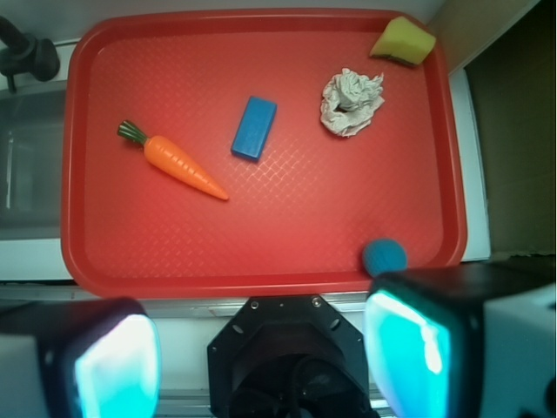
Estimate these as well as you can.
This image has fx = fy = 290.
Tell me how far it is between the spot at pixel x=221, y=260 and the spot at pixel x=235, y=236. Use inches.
Close to 1.1 inches.
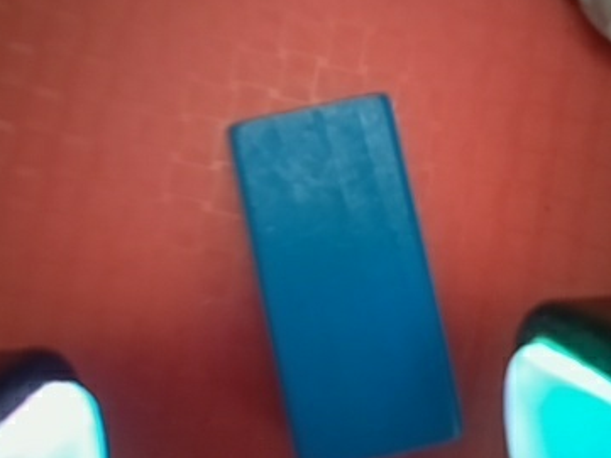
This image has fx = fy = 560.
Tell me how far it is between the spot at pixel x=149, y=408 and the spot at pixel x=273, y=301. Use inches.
Close to 1.4 inches.
